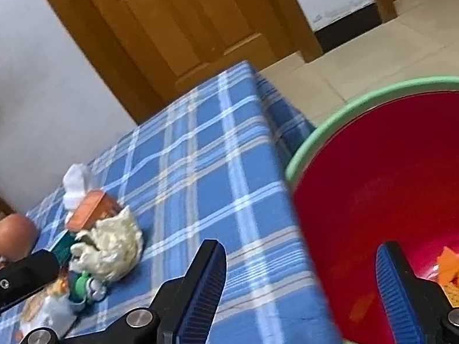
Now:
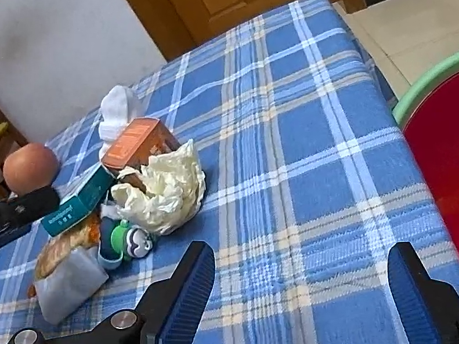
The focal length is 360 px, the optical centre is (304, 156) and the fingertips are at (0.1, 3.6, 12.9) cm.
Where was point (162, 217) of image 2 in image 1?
[108, 266]
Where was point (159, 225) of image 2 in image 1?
[107, 273]
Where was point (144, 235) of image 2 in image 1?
[99, 282]
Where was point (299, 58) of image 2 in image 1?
[218, 127]
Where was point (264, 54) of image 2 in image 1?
[193, 126]
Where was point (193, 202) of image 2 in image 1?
[134, 255]
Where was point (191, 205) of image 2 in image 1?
[133, 257]
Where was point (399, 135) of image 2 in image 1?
[281, 188]
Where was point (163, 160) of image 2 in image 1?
[108, 223]
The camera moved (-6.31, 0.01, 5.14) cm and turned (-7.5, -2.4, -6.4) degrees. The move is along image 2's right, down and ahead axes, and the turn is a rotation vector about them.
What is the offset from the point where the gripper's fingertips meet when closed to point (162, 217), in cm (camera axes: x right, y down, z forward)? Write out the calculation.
In image 1: (108, 266)
Lens distortion: too large to triangulate
Depth ≈ 20.1 cm
Right of the camera ≈ -8.5 cm
Down from the camera ≈ 3.6 cm
From the fingertips = (right, down, depth) - fingertips = (-8.5, 3.6, 20.1) - (0.1, 3.6, 12.9) = (-8.6, 0.0, 7.2) cm
Would closing now pinch that exact spot? no
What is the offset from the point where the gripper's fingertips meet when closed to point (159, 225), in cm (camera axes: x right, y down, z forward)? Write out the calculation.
In image 1: (107, 273)
Lens distortion: too large to triangulate
Depth ≈ 20.6 cm
Right of the camera ≈ -9.0 cm
Down from the camera ≈ 4.3 cm
From the fingertips = (right, down, depth) - fingertips = (-9.0, 4.3, 20.6) - (0.1, 3.6, 12.9) = (-9.1, 0.7, 7.7) cm
Would closing now pinch that exact spot? no
